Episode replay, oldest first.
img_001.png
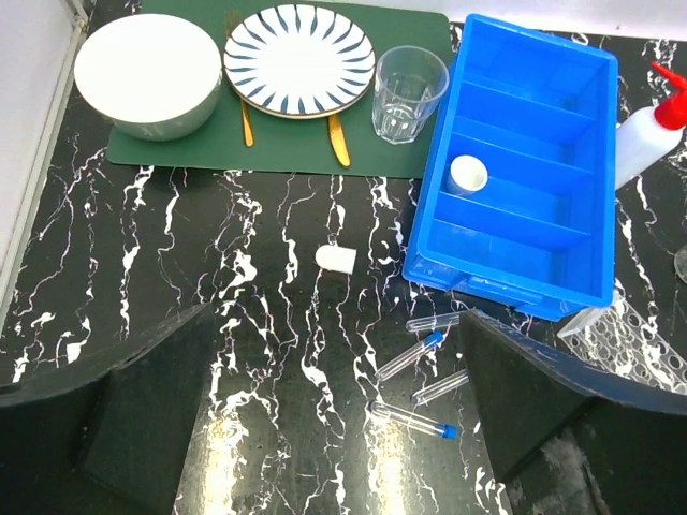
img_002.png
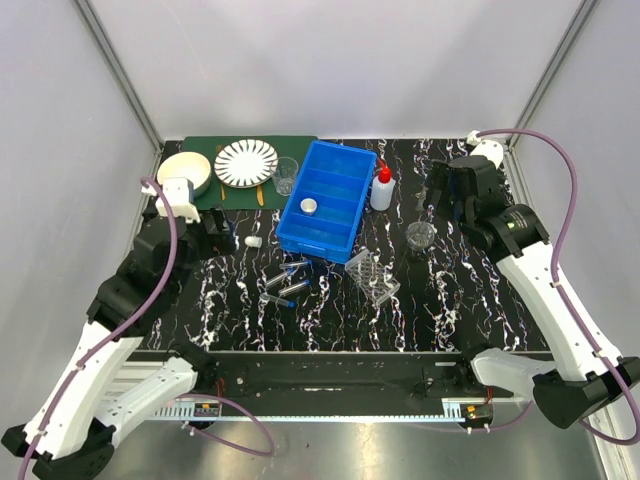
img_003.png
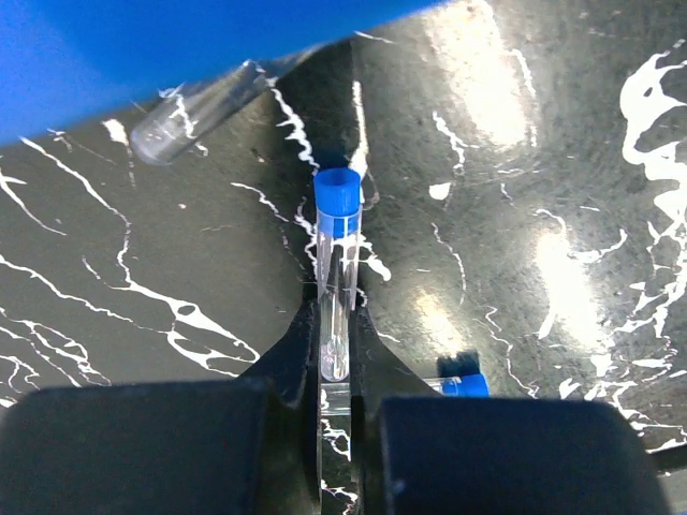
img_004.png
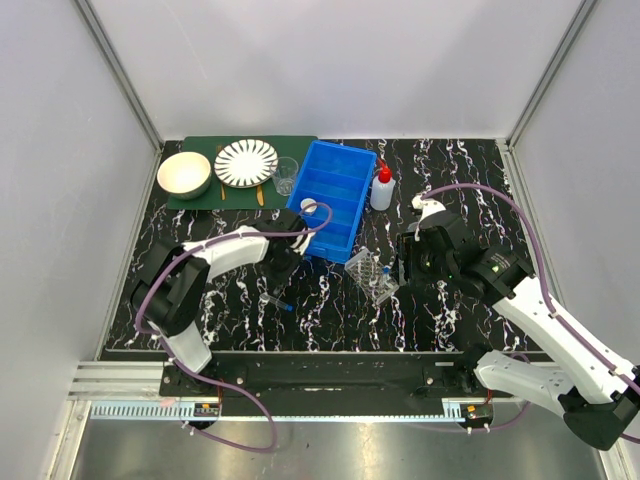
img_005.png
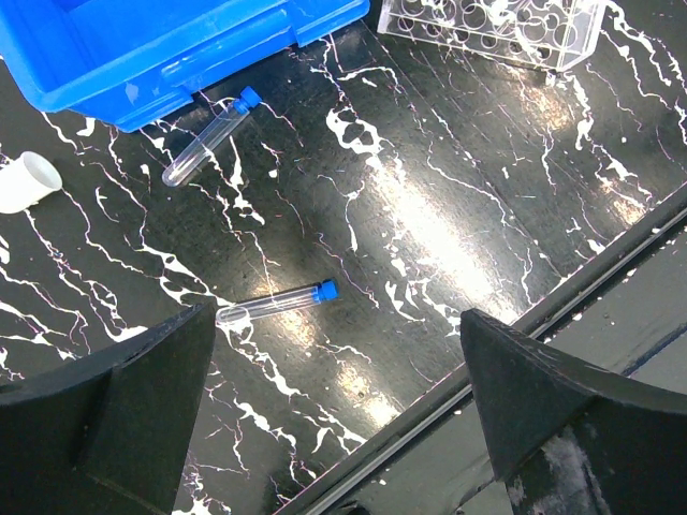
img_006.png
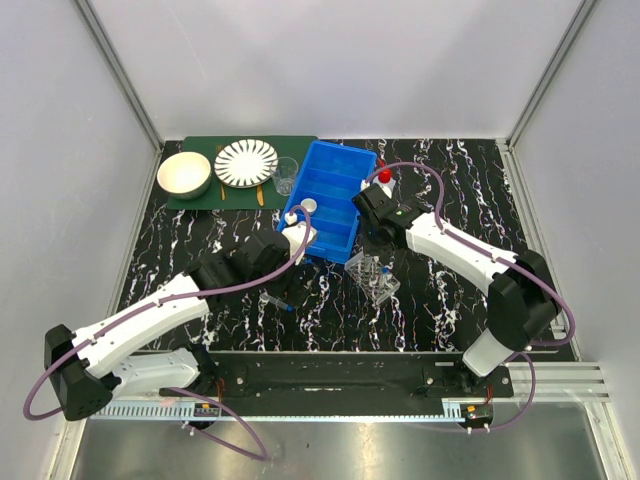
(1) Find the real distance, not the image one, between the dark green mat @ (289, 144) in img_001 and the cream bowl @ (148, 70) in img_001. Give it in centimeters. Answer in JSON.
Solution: {"estimate_cm": 19.2}
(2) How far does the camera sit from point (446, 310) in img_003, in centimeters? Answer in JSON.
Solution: {"estimate_cm": 15.1}
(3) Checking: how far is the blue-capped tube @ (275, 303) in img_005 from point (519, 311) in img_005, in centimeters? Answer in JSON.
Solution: {"estimate_cm": 17.9}
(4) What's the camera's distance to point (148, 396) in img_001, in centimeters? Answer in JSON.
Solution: {"estimate_cm": 9.6}
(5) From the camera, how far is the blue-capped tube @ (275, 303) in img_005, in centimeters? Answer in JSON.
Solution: {"estimate_cm": 30.4}
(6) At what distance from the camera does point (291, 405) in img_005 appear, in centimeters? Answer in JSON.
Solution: {"estimate_cm": 31.5}
